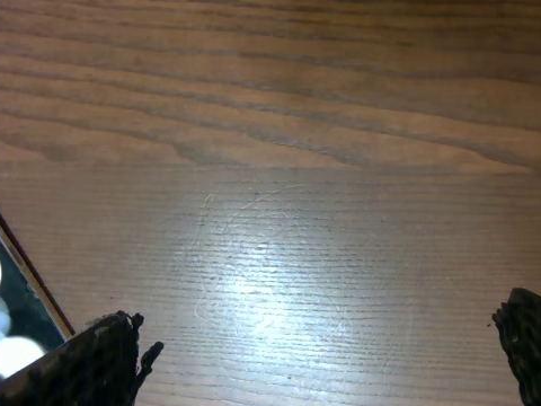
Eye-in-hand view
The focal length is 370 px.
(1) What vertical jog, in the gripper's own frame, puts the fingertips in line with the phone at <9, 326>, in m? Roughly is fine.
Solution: It's 0.10 meters down.
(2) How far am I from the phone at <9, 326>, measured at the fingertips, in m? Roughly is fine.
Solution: Close to 0.24 meters.
